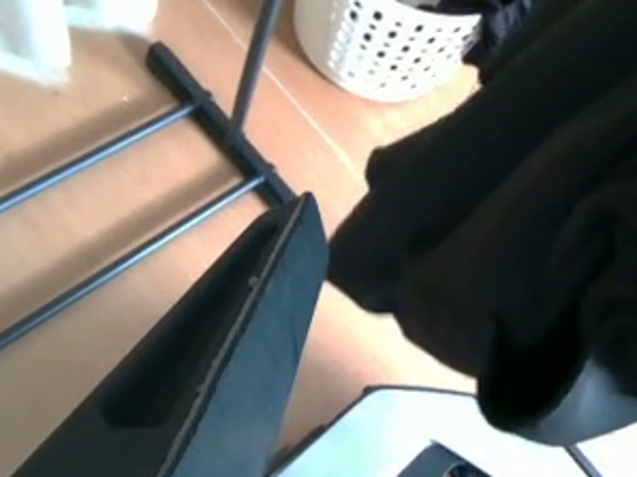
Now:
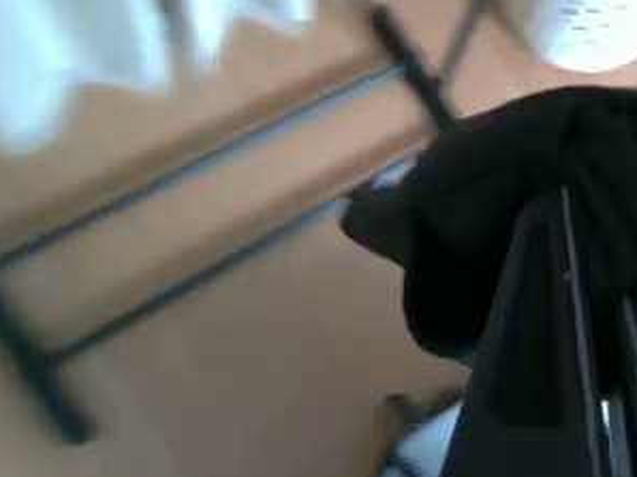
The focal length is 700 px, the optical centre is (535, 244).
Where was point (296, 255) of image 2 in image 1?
[80, 329]
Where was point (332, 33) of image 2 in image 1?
[101, 77]
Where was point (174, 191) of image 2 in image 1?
out of view
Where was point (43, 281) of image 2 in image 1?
out of view
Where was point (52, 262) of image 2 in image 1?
out of view
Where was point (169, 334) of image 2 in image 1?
out of view
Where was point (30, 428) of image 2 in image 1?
out of view
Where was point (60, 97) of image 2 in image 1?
out of view
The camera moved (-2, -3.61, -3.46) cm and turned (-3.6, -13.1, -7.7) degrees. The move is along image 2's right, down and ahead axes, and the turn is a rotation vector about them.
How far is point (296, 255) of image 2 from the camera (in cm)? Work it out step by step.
In image 1: (80, 329)
Lens distortion: small
Corrected for the turn = (80, 329) rotated by (3.6, 13.1, 7.7) degrees = (278, 233)
Parallax in y = 233 − 255 = -22 px
Pixels from centre = 233 − 244 = -11 px
Depth = (focal length × move down − pixels from centre × move ahead) / parallax = (700 × (-3.61) − (-11) × (-3.46)) / (-22) = (-2527 − 38.06) / (-22) = -2565.06 / (-22) = 116.6 cm
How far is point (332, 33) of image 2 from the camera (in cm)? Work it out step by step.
In image 1: (101, 77)
Lens distortion: small
Corrected for the turn = (101, 77) rotated by (3.6, 13.1, 7.7) degrees = (318, 7)
Parallax in y = 7 − 33 = -26 px
Pixels from centre = 7 − 244 = -237 px
Depth = (focal length × move down − pixels from centre × move ahead) / parallax = (700 × (-3.61) − (-237) × (-3.46)) / (-26) = (-2527 − 820.02) / (-26) = -3347.02 / (-26) = 128.7 cm
